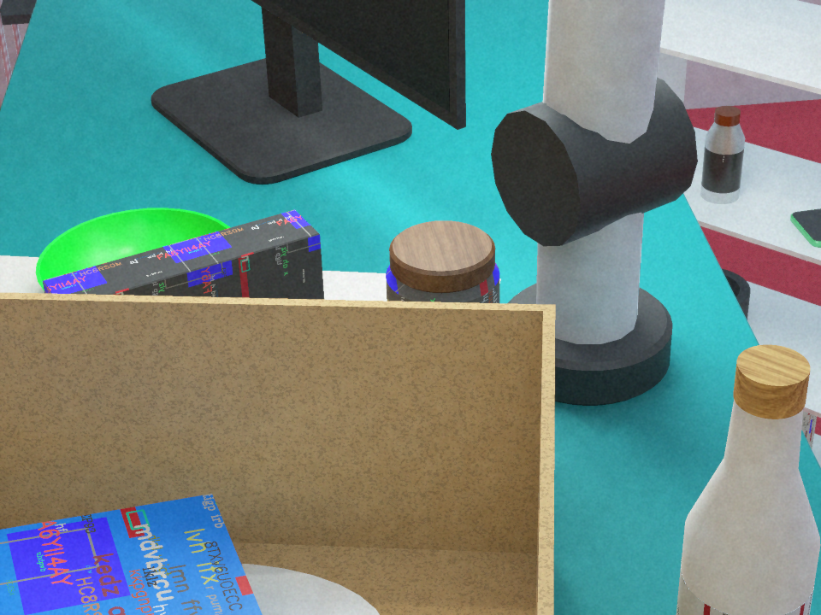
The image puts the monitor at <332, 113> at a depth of 1352 mm.
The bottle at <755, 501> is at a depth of 643 mm.
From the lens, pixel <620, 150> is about 907 mm away.
